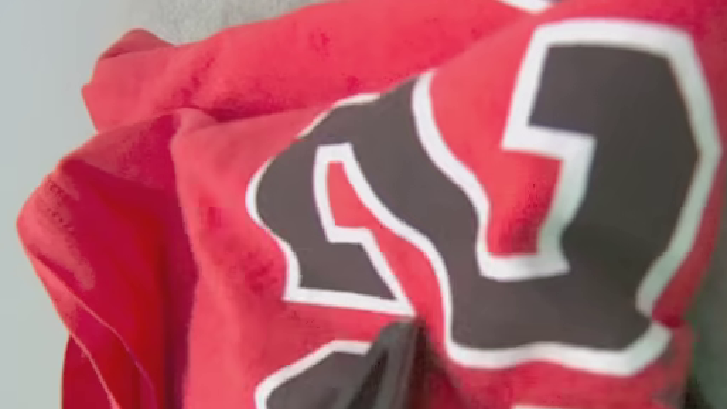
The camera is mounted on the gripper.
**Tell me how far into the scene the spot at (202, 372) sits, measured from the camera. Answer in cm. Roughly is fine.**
~17 cm.

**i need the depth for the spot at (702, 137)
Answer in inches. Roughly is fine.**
~3 in.

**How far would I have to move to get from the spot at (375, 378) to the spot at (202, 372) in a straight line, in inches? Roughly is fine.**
~3 in.

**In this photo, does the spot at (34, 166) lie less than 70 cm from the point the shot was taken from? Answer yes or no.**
No.

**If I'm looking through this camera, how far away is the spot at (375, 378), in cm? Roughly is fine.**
~10 cm.

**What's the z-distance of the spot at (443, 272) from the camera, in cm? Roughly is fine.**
~9 cm.

